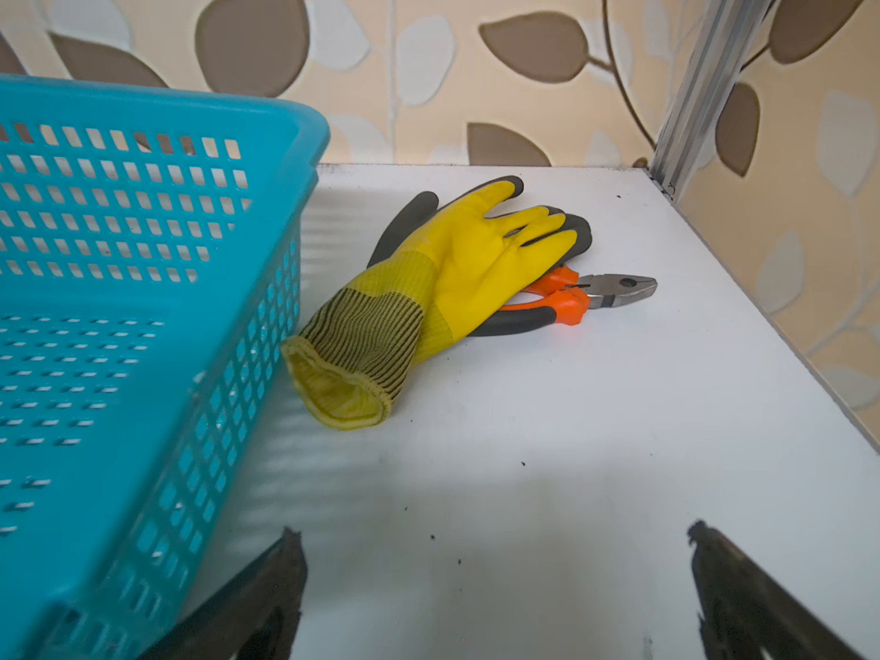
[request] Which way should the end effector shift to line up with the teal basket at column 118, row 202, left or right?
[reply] Left
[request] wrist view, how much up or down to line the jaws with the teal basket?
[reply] Up 5.7 centimetres
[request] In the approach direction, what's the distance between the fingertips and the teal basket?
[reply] 14.5 centimetres
